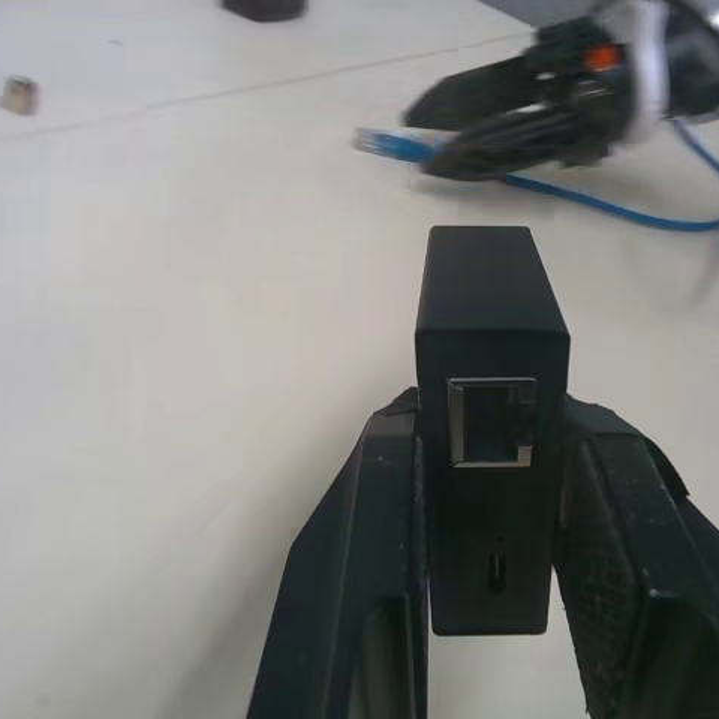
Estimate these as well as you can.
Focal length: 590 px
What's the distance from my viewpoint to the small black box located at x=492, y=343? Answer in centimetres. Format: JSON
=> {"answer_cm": 8}
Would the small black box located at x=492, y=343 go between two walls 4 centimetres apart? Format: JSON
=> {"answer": true}
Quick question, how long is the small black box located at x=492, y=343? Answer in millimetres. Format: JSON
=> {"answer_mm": 70}
